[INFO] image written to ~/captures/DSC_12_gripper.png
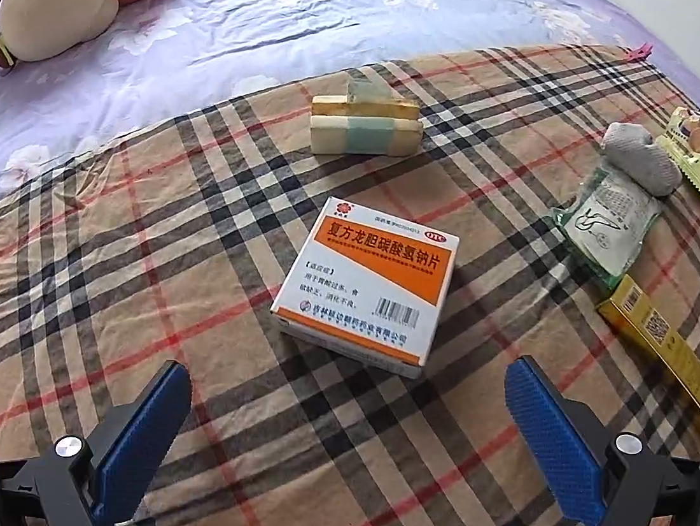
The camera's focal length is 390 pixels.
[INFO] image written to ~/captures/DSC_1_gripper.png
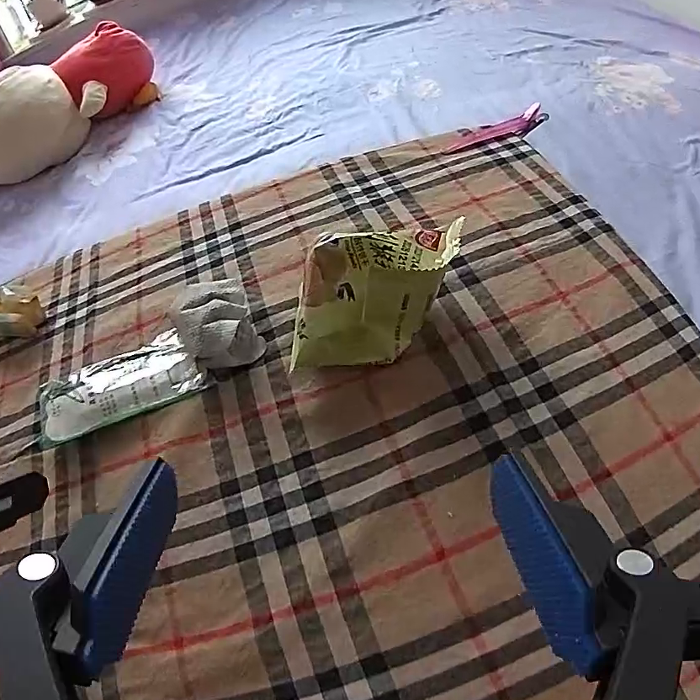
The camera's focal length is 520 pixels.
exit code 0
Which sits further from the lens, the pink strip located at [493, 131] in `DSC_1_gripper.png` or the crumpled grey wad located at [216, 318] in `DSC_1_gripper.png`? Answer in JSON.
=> {"value": "pink strip"}
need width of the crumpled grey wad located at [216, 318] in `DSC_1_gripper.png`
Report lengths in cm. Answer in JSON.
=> {"value_cm": 3.5}
